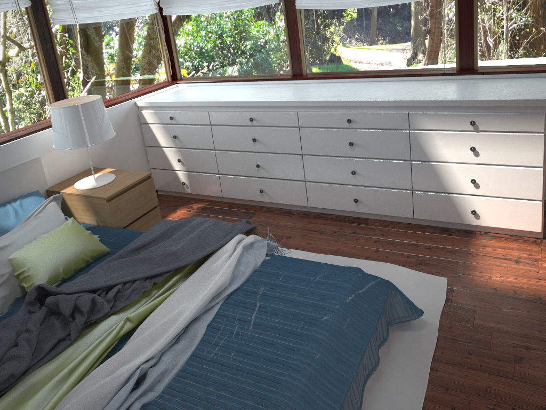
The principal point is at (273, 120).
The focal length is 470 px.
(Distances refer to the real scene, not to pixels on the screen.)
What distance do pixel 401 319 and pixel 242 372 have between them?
86 cm

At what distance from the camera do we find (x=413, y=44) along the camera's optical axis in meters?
3.52

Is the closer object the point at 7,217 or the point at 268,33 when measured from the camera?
the point at 7,217

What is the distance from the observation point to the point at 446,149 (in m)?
2.91

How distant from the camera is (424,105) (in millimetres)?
2892

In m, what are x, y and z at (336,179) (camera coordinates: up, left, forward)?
(-0.42, -0.45, 3.33)

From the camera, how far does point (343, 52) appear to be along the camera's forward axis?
379 centimetres

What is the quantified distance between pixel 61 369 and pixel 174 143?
91.5 inches

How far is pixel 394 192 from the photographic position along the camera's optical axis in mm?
3152

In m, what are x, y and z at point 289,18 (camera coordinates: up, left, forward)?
(0.86, -0.14, 3.92)

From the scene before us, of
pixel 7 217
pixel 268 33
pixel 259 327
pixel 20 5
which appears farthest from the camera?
pixel 268 33

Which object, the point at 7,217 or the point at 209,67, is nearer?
the point at 7,217

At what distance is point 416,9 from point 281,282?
2.24 m

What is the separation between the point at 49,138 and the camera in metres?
3.30

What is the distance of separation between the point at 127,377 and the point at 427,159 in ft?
6.93

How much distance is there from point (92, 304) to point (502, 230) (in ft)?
7.89

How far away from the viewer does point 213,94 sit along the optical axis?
153 inches

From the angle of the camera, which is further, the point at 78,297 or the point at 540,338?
the point at 540,338

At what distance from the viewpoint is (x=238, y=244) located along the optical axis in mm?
2451

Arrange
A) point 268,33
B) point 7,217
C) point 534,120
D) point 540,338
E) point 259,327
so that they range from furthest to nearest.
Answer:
point 268,33
point 7,217
point 534,120
point 540,338
point 259,327

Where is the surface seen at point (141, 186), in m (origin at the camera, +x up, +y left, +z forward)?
(-0.46, 0.91, 3.22)

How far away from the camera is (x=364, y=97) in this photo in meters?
3.14

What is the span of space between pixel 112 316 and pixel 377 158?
6.26 ft
